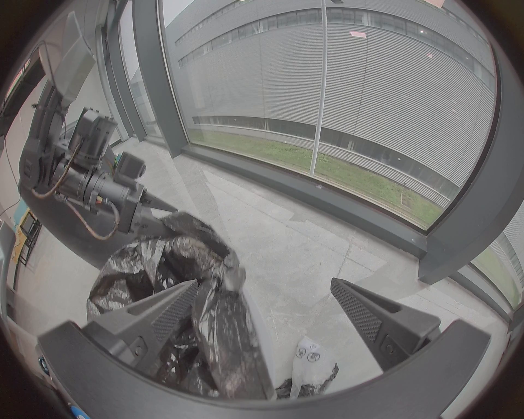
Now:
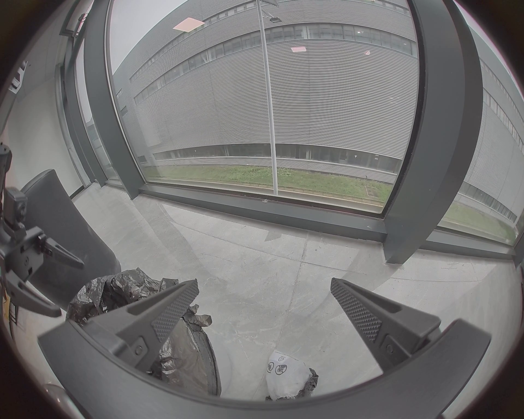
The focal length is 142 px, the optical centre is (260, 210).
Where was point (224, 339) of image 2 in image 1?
[259, 316]
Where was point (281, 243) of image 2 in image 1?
[328, 233]
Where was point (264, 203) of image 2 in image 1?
[317, 188]
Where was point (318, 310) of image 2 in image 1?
hidden
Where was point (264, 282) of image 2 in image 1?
[307, 268]
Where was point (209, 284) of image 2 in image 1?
[251, 259]
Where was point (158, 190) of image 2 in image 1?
[200, 152]
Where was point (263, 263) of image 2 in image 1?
[308, 249]
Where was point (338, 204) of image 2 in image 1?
[389, 209]
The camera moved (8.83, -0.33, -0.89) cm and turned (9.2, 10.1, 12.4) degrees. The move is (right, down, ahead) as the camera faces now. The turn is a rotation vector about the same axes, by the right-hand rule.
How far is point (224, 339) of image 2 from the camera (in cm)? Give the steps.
Match in image 1: (259, 316)
Lens distortion: too large to triangulate
Estimated depth ≈ 24.7 cm
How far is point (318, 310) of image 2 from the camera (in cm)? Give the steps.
Match in image 1: hidden, so can't triangulate
Estimated depth ≈ 27.7 cm
